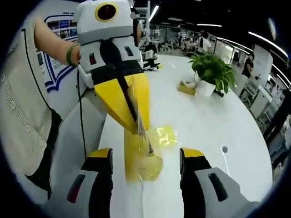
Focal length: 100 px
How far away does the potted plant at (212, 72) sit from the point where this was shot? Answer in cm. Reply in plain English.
Estimated at 46.6cm.
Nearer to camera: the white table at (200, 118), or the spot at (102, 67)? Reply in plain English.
The spot at (102, 67) is nearer the lens.
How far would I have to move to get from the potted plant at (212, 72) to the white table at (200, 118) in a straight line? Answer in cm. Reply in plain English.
They're about 30.0cm apart.
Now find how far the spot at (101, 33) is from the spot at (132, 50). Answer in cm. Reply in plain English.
Around 5.1cm.
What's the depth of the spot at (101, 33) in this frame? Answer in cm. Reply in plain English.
Estimated at 8.8cm.
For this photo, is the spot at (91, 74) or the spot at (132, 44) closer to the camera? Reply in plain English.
The spot at (91, 74), I think.
